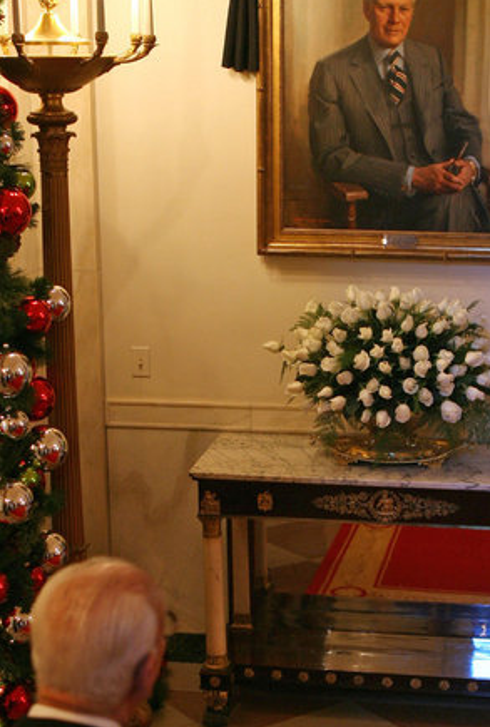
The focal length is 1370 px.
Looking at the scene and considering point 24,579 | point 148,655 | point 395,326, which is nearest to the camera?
point 148,655

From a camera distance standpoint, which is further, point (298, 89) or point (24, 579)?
point (298, 89)

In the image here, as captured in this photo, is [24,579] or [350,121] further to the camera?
[350,121]

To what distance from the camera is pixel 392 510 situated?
5309 millimetres

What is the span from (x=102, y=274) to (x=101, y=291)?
0.08 m

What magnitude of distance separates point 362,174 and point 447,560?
1.69m

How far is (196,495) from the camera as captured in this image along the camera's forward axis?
20.7ft

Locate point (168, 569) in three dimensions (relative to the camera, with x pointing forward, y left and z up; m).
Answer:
(6.38, 0.36, -0.96)

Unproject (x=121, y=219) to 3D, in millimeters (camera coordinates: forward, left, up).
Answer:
(6178, 547, 634)

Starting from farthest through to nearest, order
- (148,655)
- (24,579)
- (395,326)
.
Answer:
(395,326), (24,579), (148,655)

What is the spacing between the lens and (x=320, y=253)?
5948 millimetres

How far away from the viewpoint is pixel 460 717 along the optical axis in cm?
562

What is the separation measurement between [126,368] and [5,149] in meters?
2.08

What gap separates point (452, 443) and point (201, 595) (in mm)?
1563

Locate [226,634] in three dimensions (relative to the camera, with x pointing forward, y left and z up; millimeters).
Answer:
(5617, 77, -1118)

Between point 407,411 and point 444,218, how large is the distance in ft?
3.33

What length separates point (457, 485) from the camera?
17.1ft

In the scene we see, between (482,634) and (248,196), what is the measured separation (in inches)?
84.6

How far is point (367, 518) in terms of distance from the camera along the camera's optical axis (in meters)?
5.33

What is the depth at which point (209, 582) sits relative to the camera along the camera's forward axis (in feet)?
18.1

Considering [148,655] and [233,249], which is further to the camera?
[233,249]

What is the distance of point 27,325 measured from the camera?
14.5 ft

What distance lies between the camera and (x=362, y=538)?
19.1 feet
